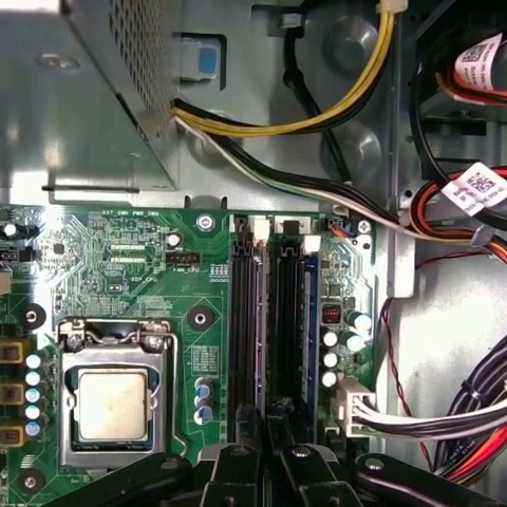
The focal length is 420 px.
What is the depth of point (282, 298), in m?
0.18
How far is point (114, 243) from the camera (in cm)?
18.8
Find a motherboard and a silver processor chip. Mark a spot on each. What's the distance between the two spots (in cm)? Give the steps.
Motherboard: pixel (81, 340), depth ~ 18.5 cm
Silver processor chip: pixel (112, 395), depth ~ 18.3 cm
Gap across the image ~ 2.8 cm
Depth gap = 18.5 - 18.3 = 0.2 cm
Distance = sqrt(gap across the image**2 + depth gap**2) = sqrt(2.8**2 + 0.2**2) = 2.8 cm
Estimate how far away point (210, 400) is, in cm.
19.1
